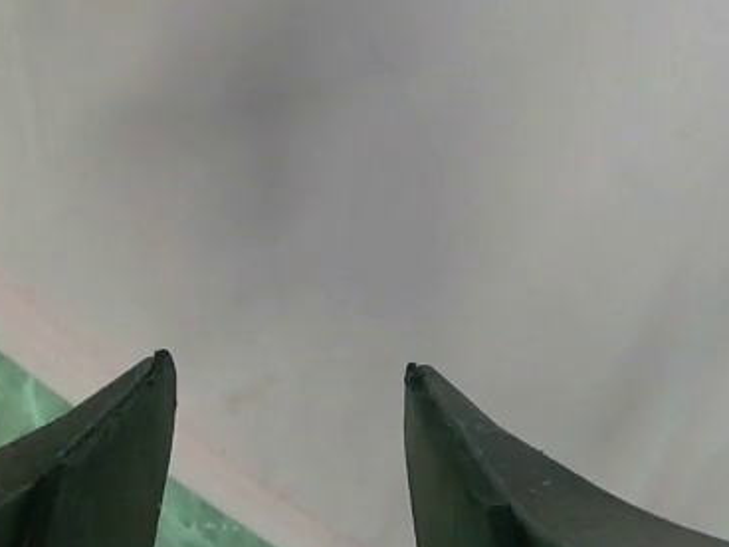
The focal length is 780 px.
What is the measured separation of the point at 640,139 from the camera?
0.818 feet

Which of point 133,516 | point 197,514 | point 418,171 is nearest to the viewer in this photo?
point 133,516

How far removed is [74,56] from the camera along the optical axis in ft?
0.677

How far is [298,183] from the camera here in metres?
0.230

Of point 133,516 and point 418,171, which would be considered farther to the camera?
point 418,171

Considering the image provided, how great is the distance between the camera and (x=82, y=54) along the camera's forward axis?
0.678 ft

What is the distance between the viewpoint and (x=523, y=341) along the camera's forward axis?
0.863ft

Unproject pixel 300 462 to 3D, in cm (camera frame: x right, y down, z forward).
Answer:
(-2.2, 6.4, 25.9)

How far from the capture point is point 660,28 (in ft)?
0.785

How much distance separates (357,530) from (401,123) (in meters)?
0.142

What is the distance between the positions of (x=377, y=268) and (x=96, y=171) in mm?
89

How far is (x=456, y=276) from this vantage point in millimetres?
250

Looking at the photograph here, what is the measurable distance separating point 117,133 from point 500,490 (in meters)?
0.166

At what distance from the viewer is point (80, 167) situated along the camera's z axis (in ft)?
0.707

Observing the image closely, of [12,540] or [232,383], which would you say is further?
[232,383]

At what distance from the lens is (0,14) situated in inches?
7.85

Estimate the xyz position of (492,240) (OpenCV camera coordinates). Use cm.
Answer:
(4.0, -1.0, 24.9)

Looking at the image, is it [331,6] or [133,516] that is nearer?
[133,516]

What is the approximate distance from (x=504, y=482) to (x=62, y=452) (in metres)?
0.053

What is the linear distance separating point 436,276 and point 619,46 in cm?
8.8

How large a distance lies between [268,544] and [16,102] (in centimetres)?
16.5

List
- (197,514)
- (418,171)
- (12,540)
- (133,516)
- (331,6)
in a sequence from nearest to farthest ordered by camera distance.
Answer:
1. (12,540)
2. (133,516)
3. (331,6)
4. (418,171)
5. (197,514)

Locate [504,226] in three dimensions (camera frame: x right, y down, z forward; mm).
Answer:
(44, -15, 249)
